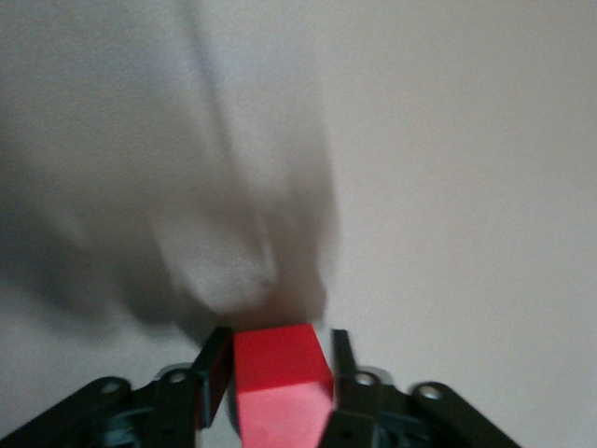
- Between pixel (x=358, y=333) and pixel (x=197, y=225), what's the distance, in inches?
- 3.9 in
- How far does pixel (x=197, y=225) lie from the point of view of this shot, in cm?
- 14.0 cm
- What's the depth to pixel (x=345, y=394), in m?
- 0.109 m
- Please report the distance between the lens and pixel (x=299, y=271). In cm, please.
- 16.0 cm
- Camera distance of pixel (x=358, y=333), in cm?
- 18.3 cm
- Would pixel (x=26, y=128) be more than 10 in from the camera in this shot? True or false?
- False
